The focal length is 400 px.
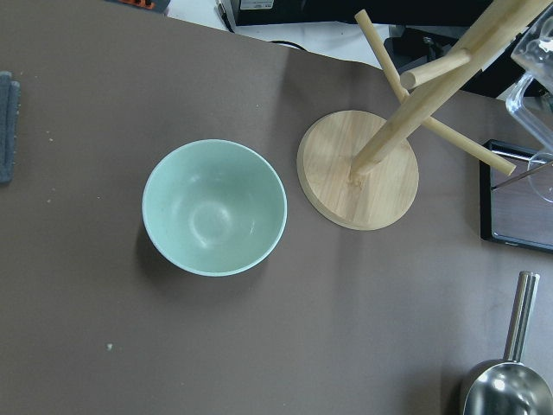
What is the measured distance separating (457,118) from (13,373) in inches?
22.46

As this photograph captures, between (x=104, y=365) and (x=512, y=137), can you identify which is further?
(x=512, y=137)

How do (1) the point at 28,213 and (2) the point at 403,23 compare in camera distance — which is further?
(2) the point at 403,23

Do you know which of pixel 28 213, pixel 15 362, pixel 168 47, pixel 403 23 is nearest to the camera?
pixel 15 362

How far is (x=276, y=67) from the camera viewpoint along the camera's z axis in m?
0.499

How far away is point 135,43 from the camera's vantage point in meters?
0.471

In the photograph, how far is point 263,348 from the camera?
0.398m

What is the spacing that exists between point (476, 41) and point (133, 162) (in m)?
0.336

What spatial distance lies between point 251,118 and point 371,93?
6.43 inches

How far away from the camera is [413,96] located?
32.9cm

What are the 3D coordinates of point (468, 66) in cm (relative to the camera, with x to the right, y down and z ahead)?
(13.0, -9.5, 27.2)

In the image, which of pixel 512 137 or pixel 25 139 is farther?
pixel 512 137

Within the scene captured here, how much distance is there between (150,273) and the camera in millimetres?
399

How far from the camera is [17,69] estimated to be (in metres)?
0.435

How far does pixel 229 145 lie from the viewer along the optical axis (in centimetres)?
39.5

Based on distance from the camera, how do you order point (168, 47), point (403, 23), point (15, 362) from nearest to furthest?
point (15, 362)
point (168, 47)
point (403, 23)

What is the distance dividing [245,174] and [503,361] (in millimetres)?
316

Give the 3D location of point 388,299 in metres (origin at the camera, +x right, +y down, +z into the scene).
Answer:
(0.121, 0.102, 0.437)

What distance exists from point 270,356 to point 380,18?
42.9 cm

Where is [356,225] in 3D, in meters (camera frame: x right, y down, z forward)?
(0.088, 0.021, 0.448)

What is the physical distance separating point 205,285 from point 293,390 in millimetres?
134

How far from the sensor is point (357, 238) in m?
0.452

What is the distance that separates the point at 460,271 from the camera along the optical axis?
1.524 feet
